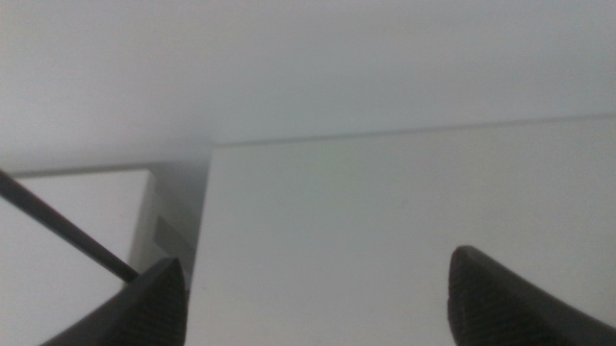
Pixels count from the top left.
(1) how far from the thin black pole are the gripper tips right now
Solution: roughly 14.5 in
